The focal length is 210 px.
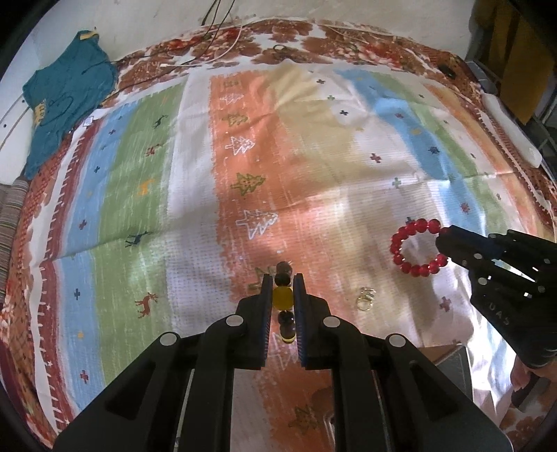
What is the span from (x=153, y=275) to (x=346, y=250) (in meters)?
0.213

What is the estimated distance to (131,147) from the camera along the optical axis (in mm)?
284

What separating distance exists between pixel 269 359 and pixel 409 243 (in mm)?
205

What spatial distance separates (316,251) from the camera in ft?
0.740

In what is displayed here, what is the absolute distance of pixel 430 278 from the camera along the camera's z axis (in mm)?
207

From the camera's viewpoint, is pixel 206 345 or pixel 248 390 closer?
pixel 206 345

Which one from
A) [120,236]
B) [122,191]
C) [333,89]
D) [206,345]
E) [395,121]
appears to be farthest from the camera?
[333,89]

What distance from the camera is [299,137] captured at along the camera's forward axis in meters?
0.296

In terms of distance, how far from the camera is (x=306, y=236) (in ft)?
0.759

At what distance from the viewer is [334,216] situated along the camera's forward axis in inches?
9.45

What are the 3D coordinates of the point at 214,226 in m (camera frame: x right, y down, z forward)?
(-0.071, -0.003, 0.216)

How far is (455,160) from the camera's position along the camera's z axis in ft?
1.015

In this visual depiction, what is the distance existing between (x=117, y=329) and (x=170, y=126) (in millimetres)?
321

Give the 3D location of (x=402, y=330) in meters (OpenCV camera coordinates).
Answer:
(0.131, 0.110, 0.188)

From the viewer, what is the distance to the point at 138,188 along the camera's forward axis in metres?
0.246

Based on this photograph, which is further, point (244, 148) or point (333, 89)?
point (333, 89)

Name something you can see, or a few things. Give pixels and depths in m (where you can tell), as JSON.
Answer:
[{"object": "ring", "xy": [416, 247]}, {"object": "striped cloth", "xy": [195, 195], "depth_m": 0.247}, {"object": "teal garment", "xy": [63, 101]}]

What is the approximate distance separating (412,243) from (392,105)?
326 millimetres
